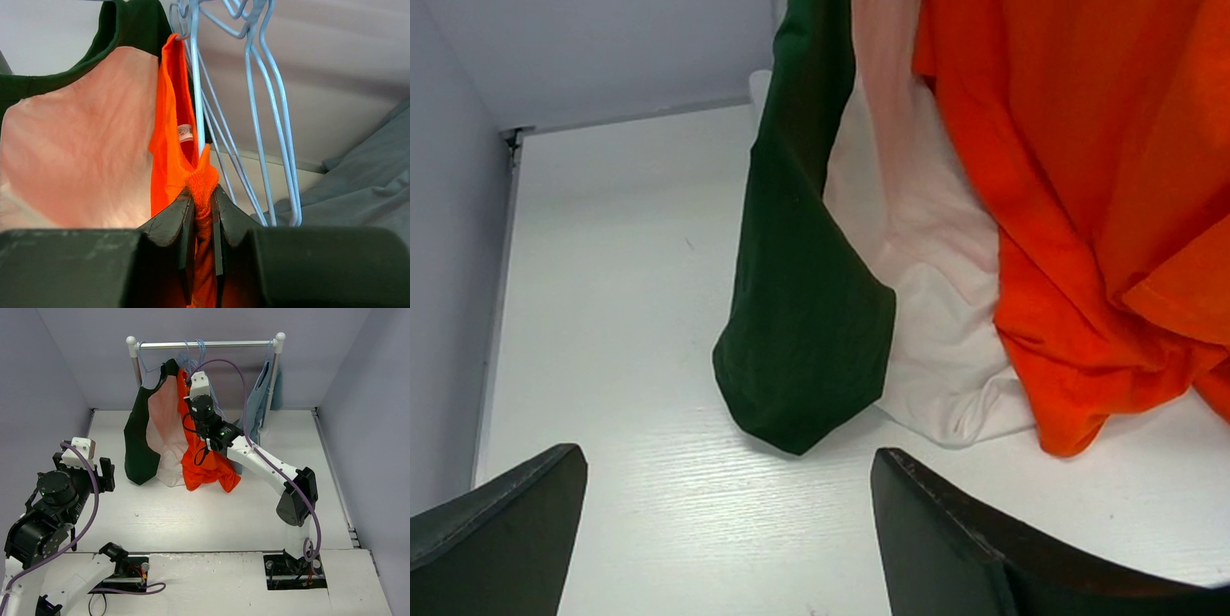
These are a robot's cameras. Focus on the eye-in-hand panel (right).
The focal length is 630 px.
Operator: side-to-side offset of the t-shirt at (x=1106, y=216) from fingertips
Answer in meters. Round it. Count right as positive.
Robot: 0.27
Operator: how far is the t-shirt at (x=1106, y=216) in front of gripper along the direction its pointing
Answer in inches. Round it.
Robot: 12
